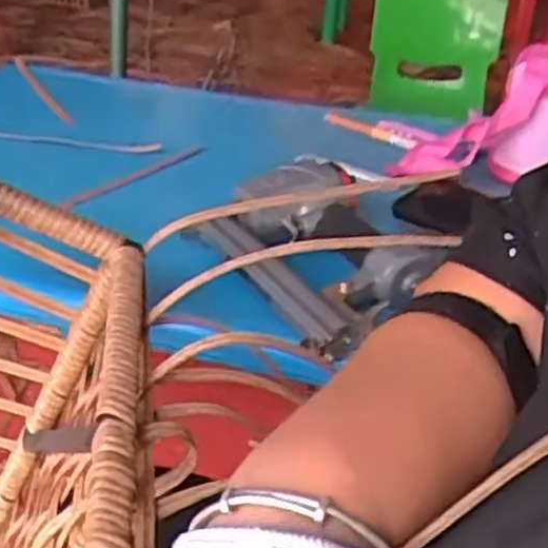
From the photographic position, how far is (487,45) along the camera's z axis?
1.975 meters

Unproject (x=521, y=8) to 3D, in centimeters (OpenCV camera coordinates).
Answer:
(63.2, -67.9, 213.7)

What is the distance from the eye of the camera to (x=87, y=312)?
0.588 m

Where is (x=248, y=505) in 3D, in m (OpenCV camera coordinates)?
(-0.008, 0.071, 0.248)

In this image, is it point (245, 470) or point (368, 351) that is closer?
point (245, 470)

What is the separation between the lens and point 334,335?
1.913ft

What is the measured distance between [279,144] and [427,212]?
0.842ft

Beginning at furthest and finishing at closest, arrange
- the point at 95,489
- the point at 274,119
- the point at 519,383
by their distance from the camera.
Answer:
the point at 274,119 > the point at 95,489 > the point at 519,383

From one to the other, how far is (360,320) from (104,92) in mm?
700

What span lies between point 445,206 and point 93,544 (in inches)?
24.41

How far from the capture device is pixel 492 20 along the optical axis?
1.913 m

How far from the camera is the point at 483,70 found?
1.996 meters

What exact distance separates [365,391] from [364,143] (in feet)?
2.819

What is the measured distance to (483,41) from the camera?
6.374 feet

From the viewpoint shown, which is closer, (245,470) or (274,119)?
(245,470)

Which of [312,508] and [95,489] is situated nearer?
[312,508]

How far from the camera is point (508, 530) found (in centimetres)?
21.1

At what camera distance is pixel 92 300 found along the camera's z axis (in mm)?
585

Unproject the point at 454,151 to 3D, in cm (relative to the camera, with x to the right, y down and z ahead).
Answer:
(19.1, -13.0, 87.6)

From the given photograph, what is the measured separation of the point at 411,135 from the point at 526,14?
135.1 cm

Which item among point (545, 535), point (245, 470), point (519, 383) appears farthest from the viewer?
point (519, 383)

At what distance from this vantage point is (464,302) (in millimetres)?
350

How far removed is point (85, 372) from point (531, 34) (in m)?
1.962
